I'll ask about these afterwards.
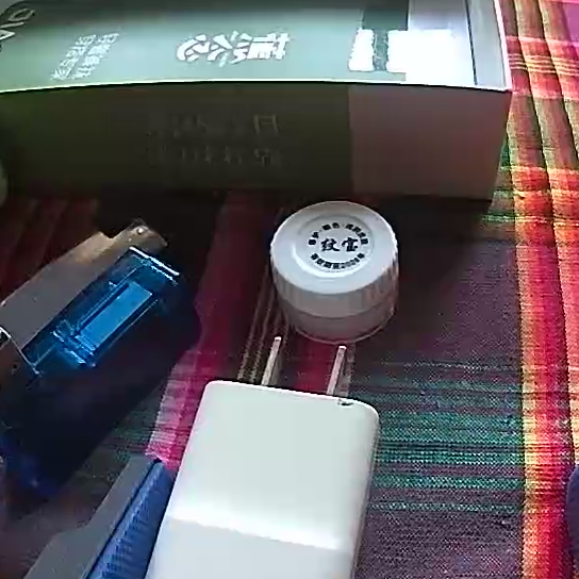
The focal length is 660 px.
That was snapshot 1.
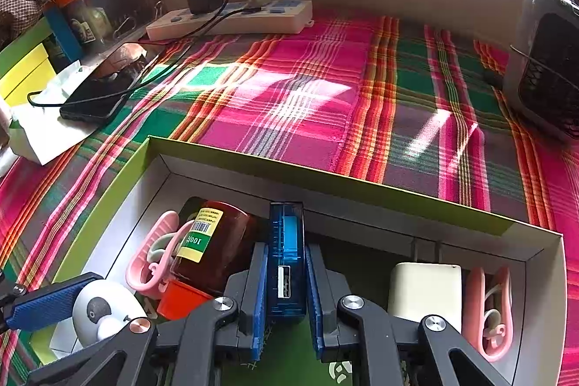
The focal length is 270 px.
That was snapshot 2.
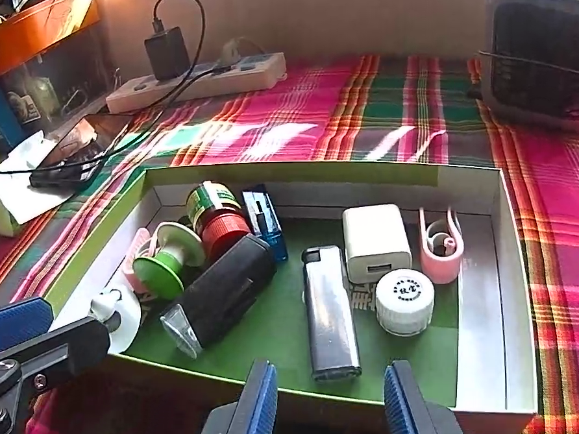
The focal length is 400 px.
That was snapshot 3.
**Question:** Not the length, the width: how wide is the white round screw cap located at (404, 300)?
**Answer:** about 1.1 in

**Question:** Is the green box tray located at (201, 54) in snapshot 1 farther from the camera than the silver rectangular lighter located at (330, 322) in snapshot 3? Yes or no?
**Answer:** yes

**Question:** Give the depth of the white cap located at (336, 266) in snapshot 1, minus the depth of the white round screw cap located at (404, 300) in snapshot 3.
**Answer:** -1.7 in

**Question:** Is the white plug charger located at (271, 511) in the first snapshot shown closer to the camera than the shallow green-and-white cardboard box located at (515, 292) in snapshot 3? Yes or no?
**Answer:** yes

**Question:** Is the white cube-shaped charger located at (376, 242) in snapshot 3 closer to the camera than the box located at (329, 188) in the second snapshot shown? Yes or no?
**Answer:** no

